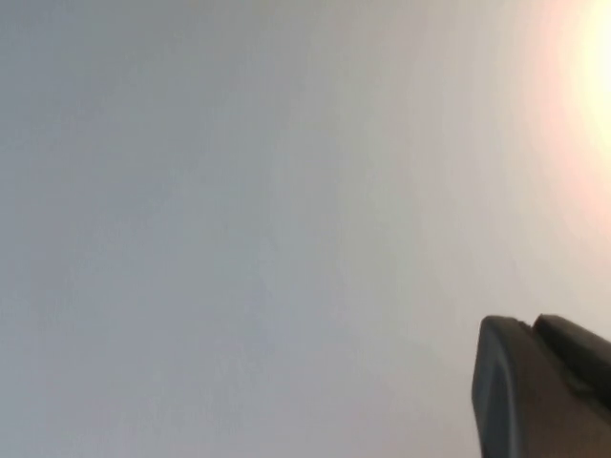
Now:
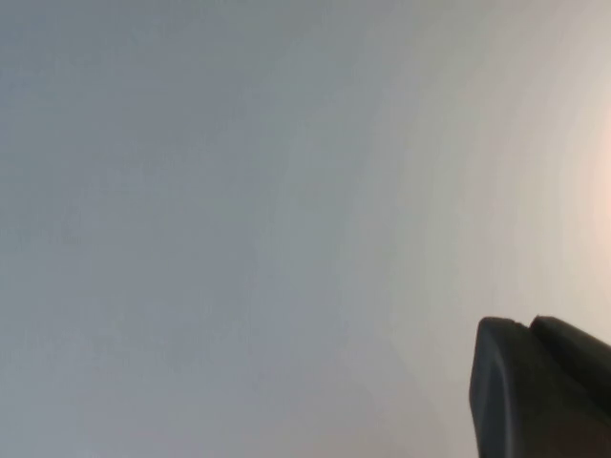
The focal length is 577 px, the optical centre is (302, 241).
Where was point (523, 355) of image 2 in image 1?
on the gripper
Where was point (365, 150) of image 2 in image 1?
[336, 130]
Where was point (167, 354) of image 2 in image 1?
[209, 379]
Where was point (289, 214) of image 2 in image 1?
[285, 209]
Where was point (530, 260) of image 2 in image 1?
[530, 191]
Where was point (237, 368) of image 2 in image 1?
[281, 375]
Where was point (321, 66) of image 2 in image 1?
[271, 67]
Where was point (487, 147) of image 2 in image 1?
[449, 97]
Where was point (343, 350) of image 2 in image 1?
[380, 329]
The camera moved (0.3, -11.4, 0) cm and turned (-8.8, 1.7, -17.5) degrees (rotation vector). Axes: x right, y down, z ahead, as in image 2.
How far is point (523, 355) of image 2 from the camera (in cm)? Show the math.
Match in image 1: it moves with the camera, so can't triangulate
Depth ≈ 9.2 cm
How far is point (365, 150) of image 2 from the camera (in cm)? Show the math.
Match in image 1: (336, 130)
Lens distortion: small
Without the rotation = (336, 130) rotated by (8.8, -1.7, 17.5) degrees = (367, 50)
Shift in y = 50 - 150 = -100 px
Pixels from centre = 50 - 241 = -191 px
Depth = (focal length · move down - pixels from centre · move ahead) / shift = (577 · (-11.4) - (-191) · 0) / (-100) = (-6577.8 - 0) / (-100) = -6577.8 / (-100) = 65.8 cm
